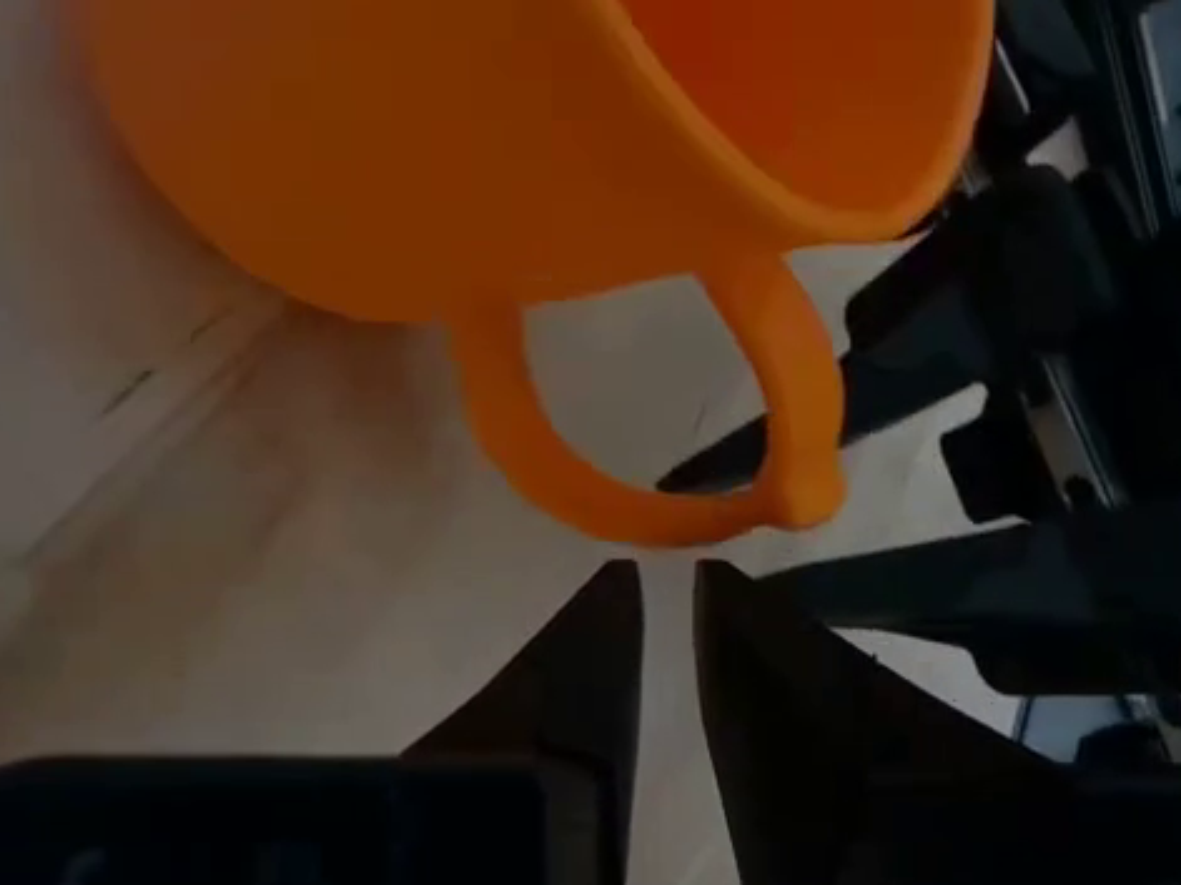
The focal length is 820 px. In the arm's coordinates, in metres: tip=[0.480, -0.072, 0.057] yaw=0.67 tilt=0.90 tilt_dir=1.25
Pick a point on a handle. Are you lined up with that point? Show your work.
Handle: pixel (633, 515)
Going straight down, the gripper lands at: (427, 585)
Gap right in the picture: about 0.004 m
Gap up in the picture: about 0.012 m
Picture right, in the arm's axes = (cos(yaw), sin(yaw)) = (cos(0.67), sin(0.67)) = (0.784, 0.621)
Picture up, in the arm's axes = (-sin(yaw), cos(yaw)) = (-0.621, 0.784)
Move = gap right * picture right + gap up * picture up = 0.004 * (0.784, 0.621) + 0.012 * (-0.621, 0.784) = (-0.004, 0.012) m
Target = tip + move = (0.480, -0.072) + (-0.004, 0.012) = (0.476, -0.060) m
Length of the move = sqrt((-0.004)^2 + 0.012^2) = 0.013 m
Lined up (within 0.02 m)? 0.013 < 0.02, so yes
